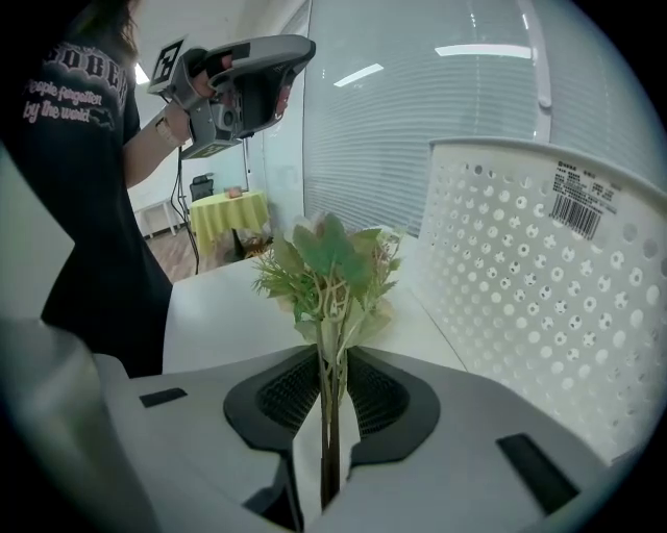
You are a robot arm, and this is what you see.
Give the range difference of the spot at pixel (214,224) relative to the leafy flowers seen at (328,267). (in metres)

About 1.07 m.

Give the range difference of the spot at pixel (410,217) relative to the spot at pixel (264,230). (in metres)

About -1.22 m.

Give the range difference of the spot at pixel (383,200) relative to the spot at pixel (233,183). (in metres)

About -1.78 m.

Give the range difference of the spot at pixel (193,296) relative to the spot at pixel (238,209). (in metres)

About -1.03 m.

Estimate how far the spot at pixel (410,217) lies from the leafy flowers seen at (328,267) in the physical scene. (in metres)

About 0.47 m.

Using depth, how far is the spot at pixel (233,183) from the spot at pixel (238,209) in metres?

About 1.72 m.

